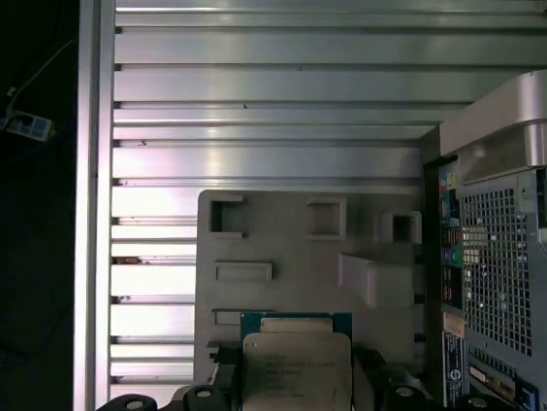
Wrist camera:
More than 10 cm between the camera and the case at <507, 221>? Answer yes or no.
Yes.
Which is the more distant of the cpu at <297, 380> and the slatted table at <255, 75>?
The slatted table.
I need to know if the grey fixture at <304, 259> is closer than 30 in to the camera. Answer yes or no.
Yes.
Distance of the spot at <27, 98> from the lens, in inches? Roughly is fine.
Roughly 48 in.
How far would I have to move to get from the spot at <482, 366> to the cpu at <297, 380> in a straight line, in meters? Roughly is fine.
Roughly 0.24 m.
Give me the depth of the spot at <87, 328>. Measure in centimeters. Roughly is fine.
Roughly 38 cm.
